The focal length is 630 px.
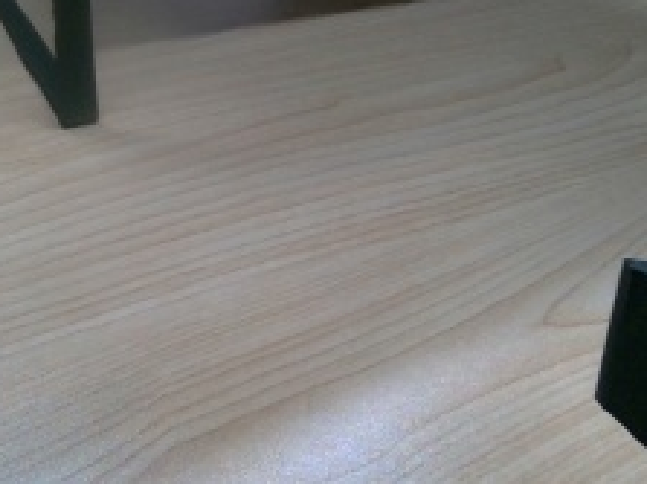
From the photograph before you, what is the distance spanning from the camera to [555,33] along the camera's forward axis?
1.504 feet

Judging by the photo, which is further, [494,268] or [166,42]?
[166,42]

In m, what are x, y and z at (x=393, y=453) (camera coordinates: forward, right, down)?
(0.179, 0.019, 0.059)

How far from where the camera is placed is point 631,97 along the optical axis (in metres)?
0.390

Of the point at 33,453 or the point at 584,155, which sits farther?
the point at 584,155

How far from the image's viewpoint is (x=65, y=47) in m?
0.270

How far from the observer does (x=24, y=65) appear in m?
0.323

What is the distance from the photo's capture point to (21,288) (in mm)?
202

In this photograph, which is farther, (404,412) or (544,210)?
(544,210)

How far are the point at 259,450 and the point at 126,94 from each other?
214 mm

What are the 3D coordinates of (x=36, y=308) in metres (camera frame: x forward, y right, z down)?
(0.196, -0.094, 0.022)

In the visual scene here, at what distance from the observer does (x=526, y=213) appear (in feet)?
0.927

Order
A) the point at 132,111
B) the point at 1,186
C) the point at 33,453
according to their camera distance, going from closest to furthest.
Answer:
the point at 33,453, the point at 1,186, the point at 132,111

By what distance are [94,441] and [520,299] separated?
154 millimetres

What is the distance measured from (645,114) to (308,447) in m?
0.296

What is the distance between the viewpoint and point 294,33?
40.2cm

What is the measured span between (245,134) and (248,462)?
173 millimetres

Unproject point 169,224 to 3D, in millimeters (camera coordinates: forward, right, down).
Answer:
(241, -60, -7)

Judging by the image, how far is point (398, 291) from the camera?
231mm

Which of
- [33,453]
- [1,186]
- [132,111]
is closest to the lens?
[33,453]

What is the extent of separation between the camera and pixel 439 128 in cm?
33.0

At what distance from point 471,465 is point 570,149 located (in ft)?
0.665

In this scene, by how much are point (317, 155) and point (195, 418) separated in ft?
0.505
